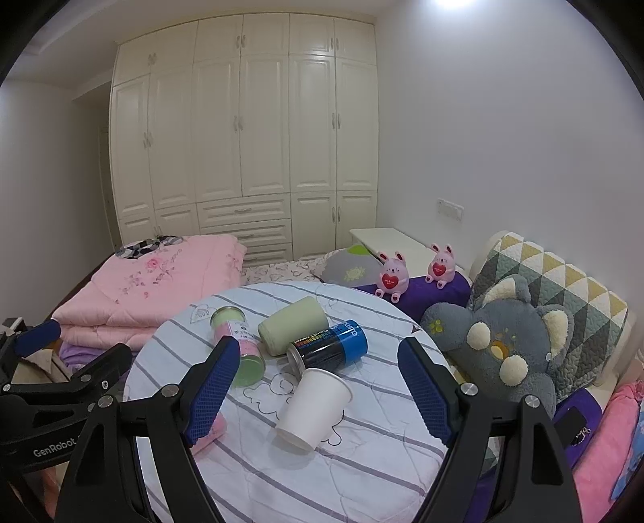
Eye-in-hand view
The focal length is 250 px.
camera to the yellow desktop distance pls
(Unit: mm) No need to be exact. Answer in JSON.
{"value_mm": null}
Where in the image can you see a grey plush toy? Answer in JSON.
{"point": [507, 346]}
